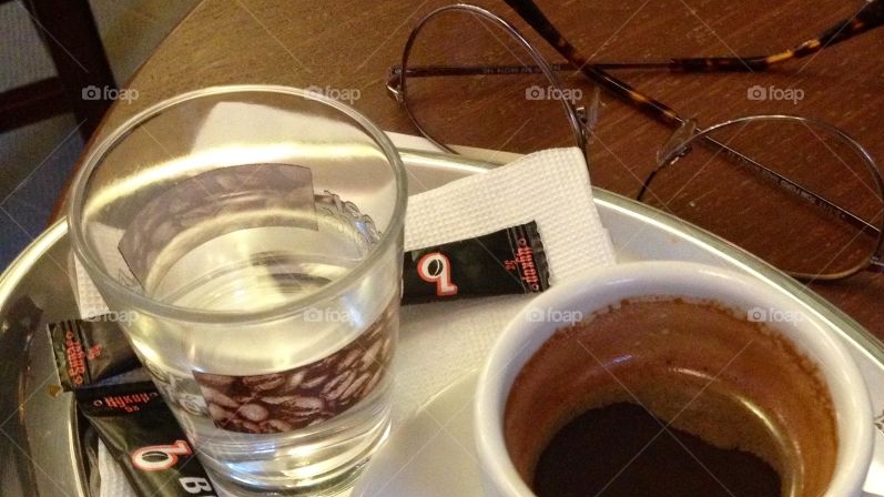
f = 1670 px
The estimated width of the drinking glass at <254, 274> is 59 mm.
